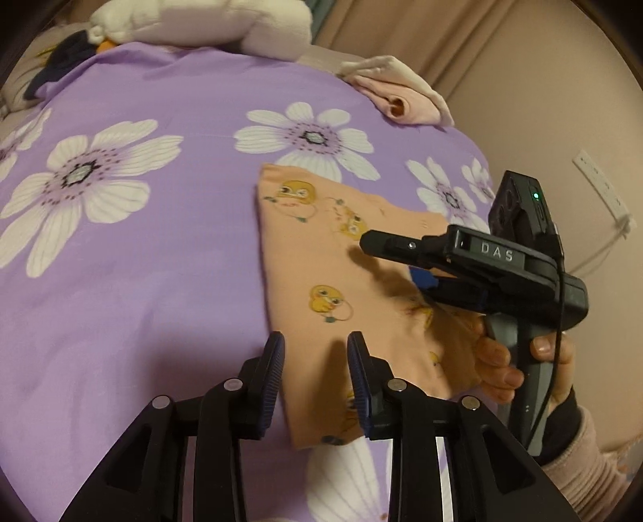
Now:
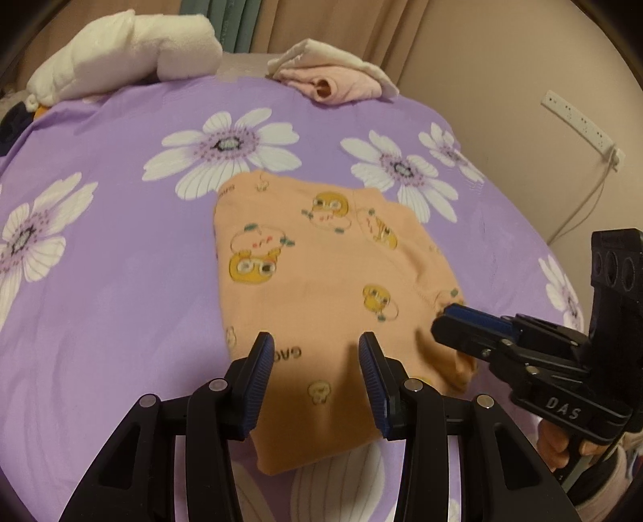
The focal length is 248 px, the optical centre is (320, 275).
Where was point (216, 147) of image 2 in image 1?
[304, 137]
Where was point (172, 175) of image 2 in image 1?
[268, 153]
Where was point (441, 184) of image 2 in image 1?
[478, 220]
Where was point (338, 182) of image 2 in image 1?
[409, 201]
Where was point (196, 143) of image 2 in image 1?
[284, 127]
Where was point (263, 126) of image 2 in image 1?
[342, 128]
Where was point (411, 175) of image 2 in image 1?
[457, 206]
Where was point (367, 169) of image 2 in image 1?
[428, 194]
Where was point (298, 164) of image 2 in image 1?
[378, 176]
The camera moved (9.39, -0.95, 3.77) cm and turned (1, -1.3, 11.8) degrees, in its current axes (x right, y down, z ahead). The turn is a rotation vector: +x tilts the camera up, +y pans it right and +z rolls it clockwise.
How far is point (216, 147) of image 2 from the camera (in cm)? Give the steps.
Match in image 1: (304, 137)
Lens distortion: too large to triangulate
Depth ≈ 30.4 cm
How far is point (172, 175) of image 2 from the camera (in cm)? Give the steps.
Match in image 1: (268, 153)
Lens distortion: too large to triangulate
Depth ≈ 24.8 cm
